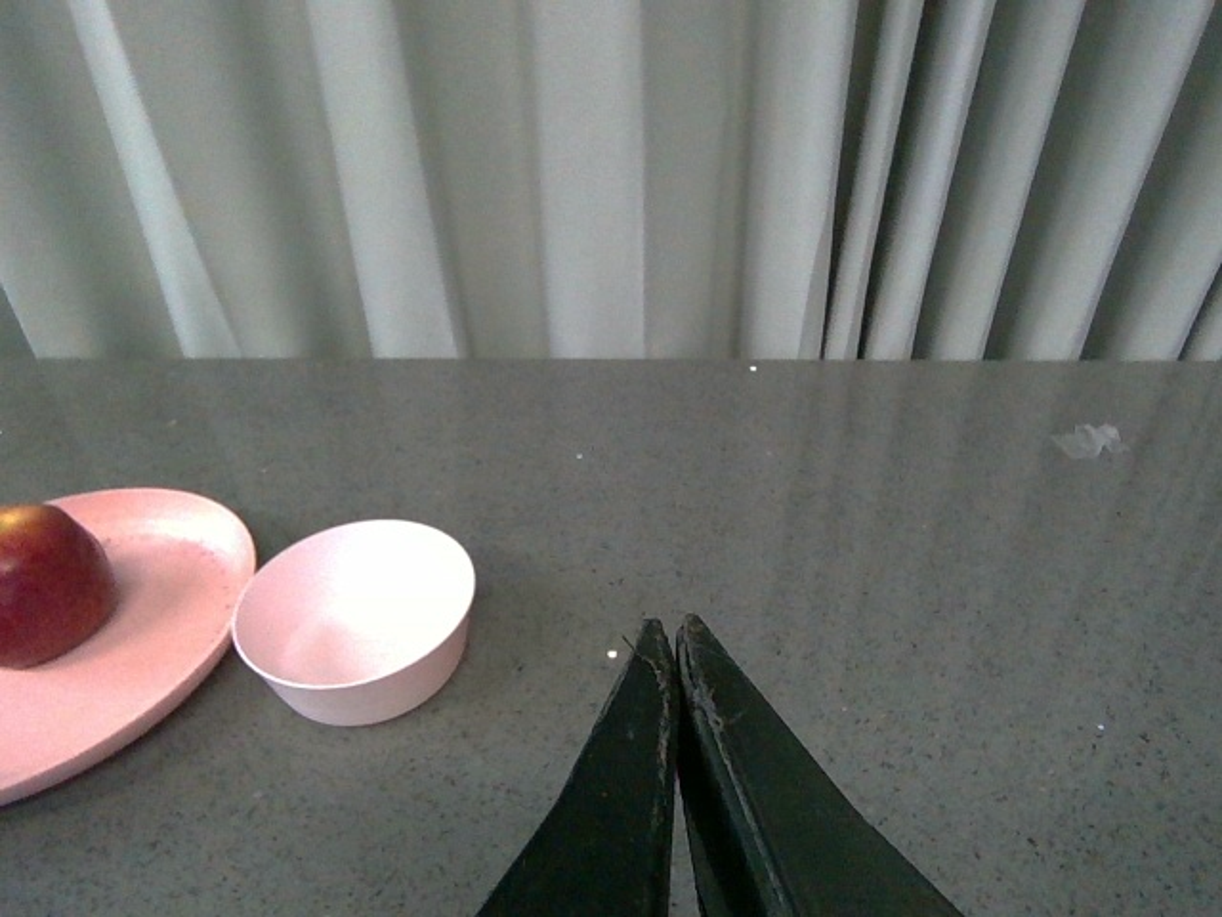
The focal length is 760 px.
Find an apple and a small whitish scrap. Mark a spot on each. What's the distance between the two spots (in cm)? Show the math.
Apple: pixel (58, 577), depth ≈ 38.9 cm
Small whitish scrap: pixel (1089, 440), depth ≈ 59.5 cm
Offset in the image plane ≈ 66.7 cm
Depth offset = 59.5 - 38.9 = 20.6 cm
Straight-line distance = √(offset in the image plane² + depth offset²) = √(66.7² + 20.6²) = 69.8 cm
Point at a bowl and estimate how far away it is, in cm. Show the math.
Position in the image: (350, 621)
Opposite edges: (281, 698), (443, 536)
Apparent size = √((443 - 281)² + (698 - 536)²) = 229 px
True size ≈ 11.7 cm
Depth = focal length · true size / apparent size = 760 · 11.7 / 229 = 38.8 cm
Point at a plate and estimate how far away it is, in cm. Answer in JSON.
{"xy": [180, 553], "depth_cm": 47.1}
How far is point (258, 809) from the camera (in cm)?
33.1
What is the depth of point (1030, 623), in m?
0.42
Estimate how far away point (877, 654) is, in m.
0.41
